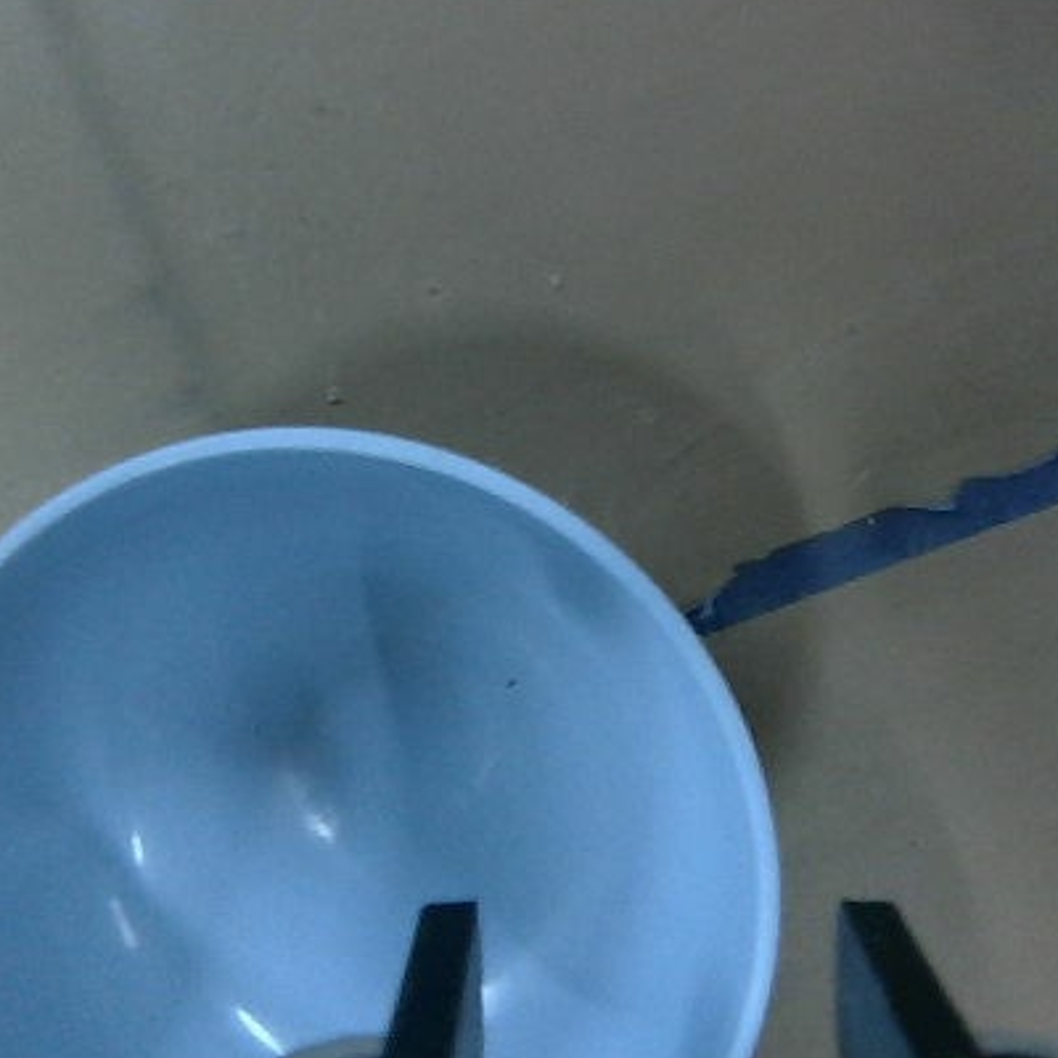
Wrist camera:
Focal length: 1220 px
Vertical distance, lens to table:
0.27 m
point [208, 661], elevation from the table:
0.03 m
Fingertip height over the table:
0.11 m
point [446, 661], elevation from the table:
0.02 m
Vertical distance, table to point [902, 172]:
0.00 m
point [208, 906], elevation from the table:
0.03 m
